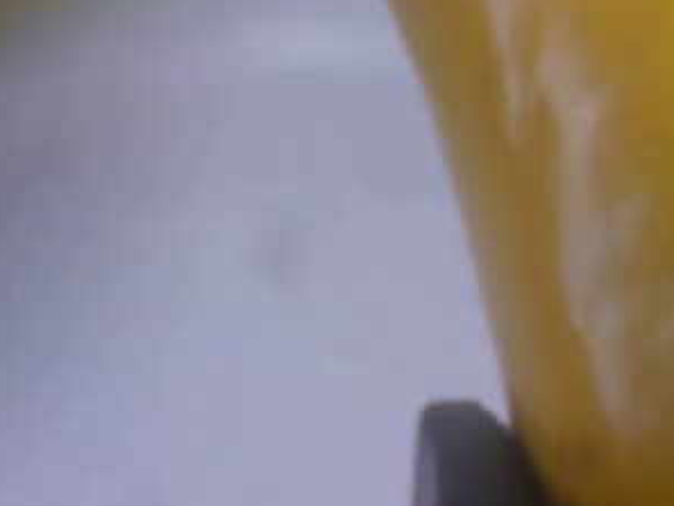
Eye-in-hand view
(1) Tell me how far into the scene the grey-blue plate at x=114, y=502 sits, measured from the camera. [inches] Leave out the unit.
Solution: 8.9
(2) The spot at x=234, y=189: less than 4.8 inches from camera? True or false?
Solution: False.
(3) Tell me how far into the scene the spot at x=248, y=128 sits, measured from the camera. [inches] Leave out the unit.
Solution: 9.2
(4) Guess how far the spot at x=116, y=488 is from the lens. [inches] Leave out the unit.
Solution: 8.9
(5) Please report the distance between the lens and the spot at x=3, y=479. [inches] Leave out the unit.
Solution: 8.7
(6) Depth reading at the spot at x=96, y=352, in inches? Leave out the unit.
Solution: 8.9
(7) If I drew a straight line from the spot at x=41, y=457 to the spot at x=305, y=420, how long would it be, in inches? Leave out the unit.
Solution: 1.8
